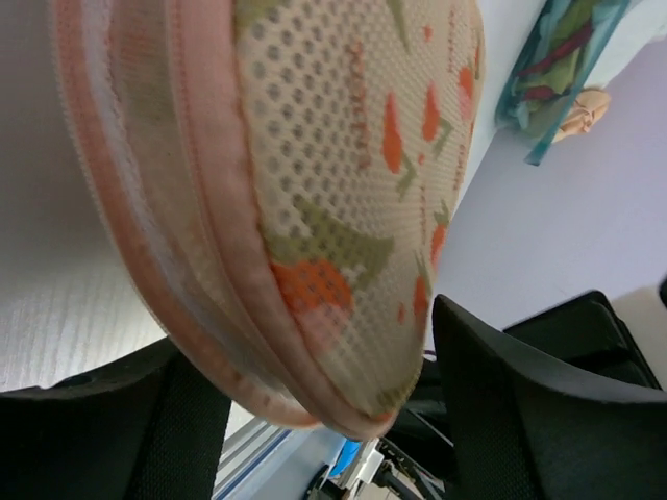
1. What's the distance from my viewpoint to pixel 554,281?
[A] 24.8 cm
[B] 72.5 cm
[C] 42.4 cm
[B]
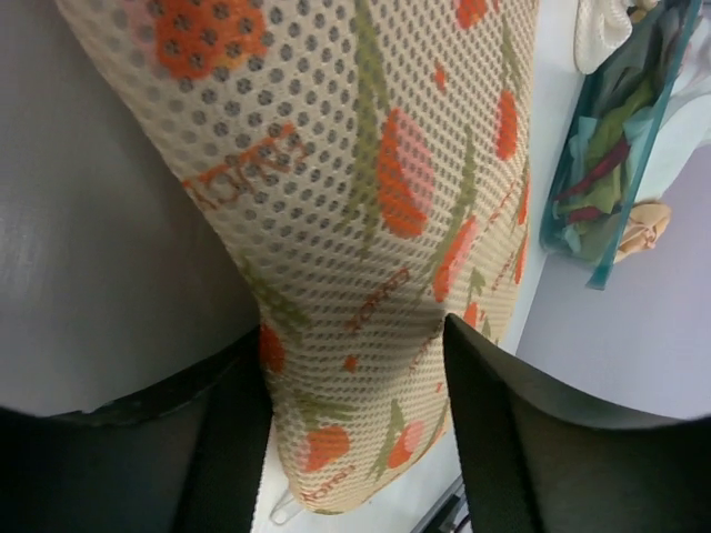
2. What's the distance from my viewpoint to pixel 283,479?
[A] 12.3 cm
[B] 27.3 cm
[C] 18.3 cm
[C]
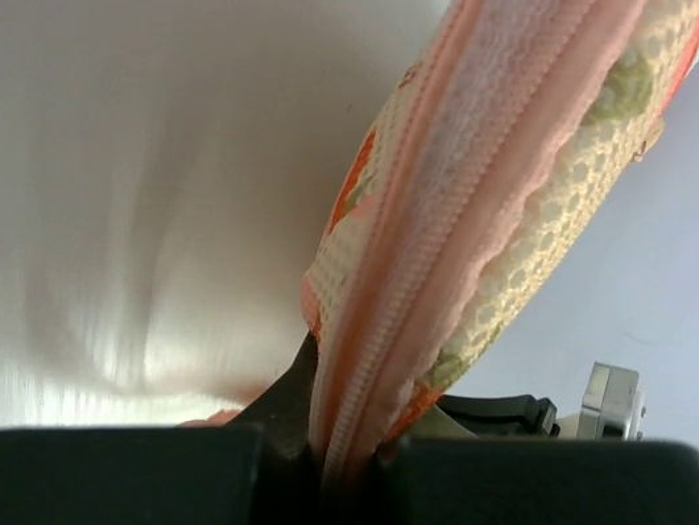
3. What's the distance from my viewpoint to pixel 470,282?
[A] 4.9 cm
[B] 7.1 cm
[B]
